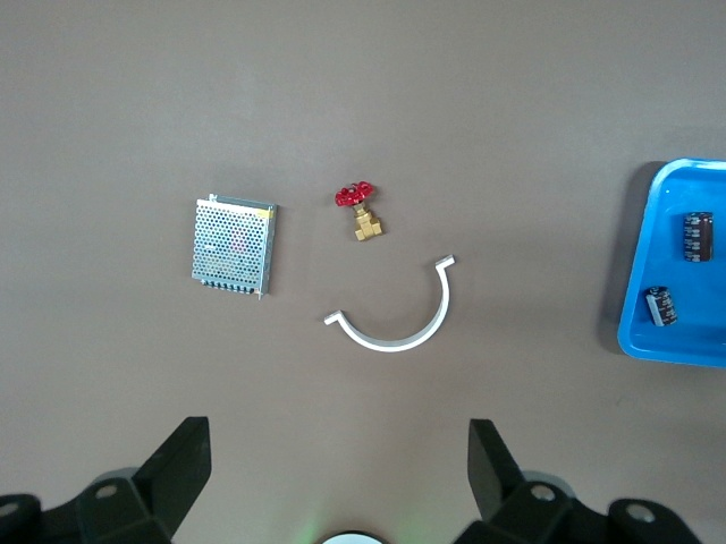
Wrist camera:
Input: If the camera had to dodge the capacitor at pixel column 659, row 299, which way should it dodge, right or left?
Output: Left.
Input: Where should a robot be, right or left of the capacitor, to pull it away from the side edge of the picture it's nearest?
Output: Left.
